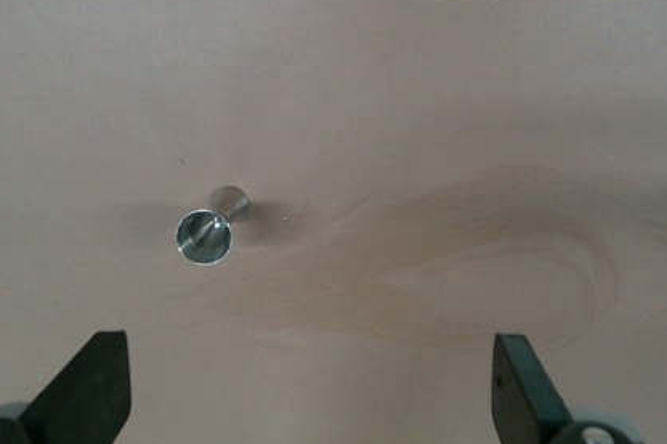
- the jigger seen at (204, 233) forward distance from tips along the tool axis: 36 centimeters
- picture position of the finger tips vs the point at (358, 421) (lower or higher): higher
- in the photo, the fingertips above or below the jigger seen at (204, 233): below
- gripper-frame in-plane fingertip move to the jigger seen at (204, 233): 11 centimeters to the left and 5 centimeters down
